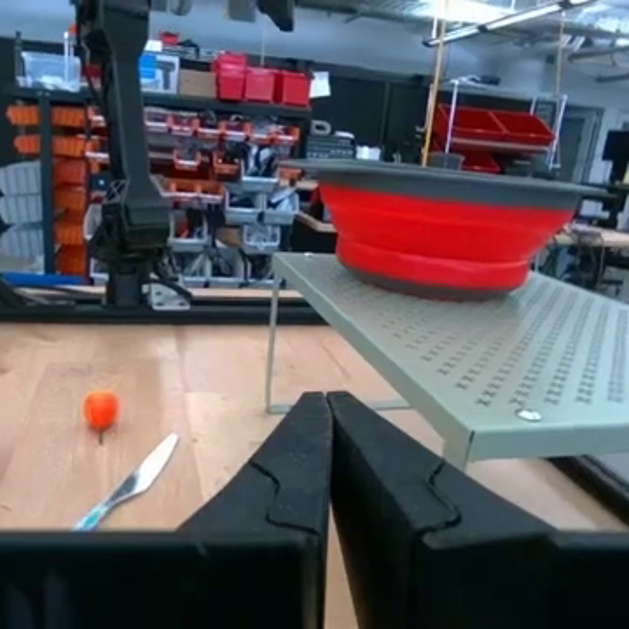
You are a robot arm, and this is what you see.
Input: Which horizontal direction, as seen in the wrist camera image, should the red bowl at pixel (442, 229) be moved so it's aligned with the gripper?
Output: Left.
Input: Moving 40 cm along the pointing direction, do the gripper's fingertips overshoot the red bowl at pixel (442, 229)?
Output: Yes.
